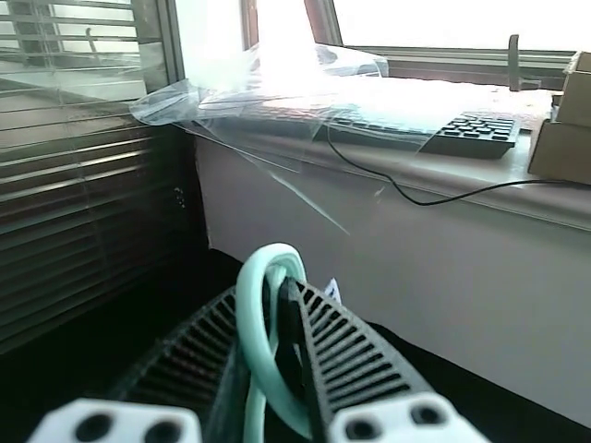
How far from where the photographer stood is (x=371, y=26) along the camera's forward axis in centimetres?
93.2

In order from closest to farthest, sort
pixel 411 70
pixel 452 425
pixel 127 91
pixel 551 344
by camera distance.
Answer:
pixel 452 425 < pixel 551 344 < pixel 127 91 < pixel 411 70

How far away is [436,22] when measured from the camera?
33.20 inches

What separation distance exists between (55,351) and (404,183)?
0.561 meters

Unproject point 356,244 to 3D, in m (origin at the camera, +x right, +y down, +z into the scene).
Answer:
(0.088, 0.039, 0.574)

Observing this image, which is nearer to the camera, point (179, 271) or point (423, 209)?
point (423, 209)

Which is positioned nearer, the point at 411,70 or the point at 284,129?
the point at 284,129

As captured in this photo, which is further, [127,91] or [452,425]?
[127,91]

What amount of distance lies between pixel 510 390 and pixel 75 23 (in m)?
0.726

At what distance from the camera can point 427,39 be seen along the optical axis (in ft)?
2.851

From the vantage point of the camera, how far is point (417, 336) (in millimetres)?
572

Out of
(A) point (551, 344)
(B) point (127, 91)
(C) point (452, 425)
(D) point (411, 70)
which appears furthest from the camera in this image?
(D) point (411, 70)

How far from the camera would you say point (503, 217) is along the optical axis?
0.409 m

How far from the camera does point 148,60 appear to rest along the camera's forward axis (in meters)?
0.656

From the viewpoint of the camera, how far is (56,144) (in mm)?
589

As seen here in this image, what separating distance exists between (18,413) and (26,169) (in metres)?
0.316

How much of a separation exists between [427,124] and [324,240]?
22.5cm

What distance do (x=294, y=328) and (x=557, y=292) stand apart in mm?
399

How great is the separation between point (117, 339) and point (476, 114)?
23.44 inches

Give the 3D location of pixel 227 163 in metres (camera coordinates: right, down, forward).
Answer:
(-0.106, -0.086, 0.688)

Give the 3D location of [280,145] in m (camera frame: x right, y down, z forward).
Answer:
(-0.016, -0.093, 0.551)

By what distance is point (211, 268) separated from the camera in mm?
813

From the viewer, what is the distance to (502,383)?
1.672 ft
